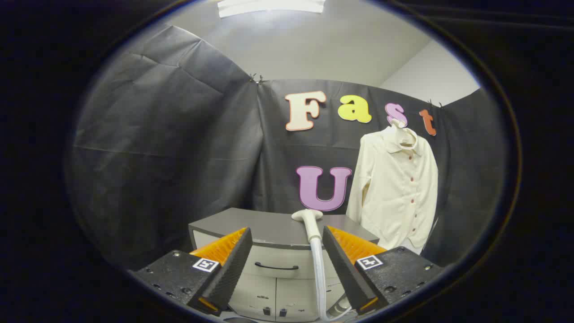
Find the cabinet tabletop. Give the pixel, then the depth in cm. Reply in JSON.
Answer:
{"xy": [269, 229], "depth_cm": 38.7}

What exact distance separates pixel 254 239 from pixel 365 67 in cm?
270.0

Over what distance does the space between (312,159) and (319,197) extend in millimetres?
243

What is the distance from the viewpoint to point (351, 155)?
2.569 ft

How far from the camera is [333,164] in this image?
0.788 m

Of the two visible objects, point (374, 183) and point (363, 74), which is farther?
point (363, 74)

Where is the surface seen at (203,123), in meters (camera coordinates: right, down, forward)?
(-0.359, -0.208, 0.506)

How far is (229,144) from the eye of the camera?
0.645 metres

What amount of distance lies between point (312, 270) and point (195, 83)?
81.9cm

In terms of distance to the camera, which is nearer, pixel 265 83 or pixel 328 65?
pixel 265 83

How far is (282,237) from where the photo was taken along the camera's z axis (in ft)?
1.084

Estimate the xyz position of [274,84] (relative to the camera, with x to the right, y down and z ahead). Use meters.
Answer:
(-0.113, -0.691, 0.906)

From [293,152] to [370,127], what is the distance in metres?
0.539

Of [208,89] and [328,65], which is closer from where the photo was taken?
[208,89]

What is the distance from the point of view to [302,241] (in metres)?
0.307

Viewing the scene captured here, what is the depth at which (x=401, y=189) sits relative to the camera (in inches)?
16.94

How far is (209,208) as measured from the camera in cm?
53.4

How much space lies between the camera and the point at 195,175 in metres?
0.497
